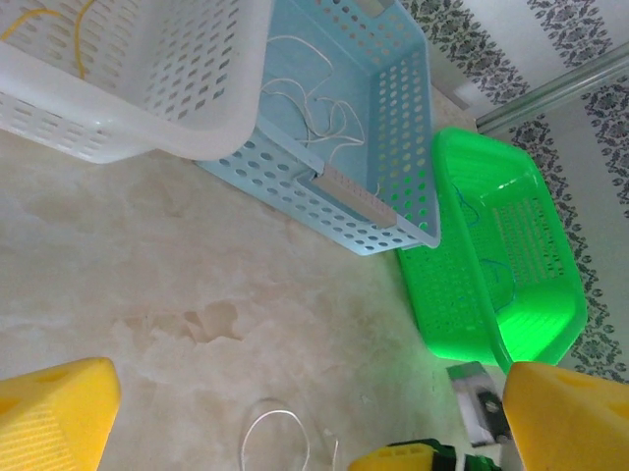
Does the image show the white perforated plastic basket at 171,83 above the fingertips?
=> Yes.
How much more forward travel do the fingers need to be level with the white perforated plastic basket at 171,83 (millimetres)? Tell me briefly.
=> About 180 millimetres, forward only.
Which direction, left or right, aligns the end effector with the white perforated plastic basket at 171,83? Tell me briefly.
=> For the white perforated plastic basket at 171,83, it's left.
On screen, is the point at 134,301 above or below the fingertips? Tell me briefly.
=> In the picture, the point at 134,301 is above the fingertips.
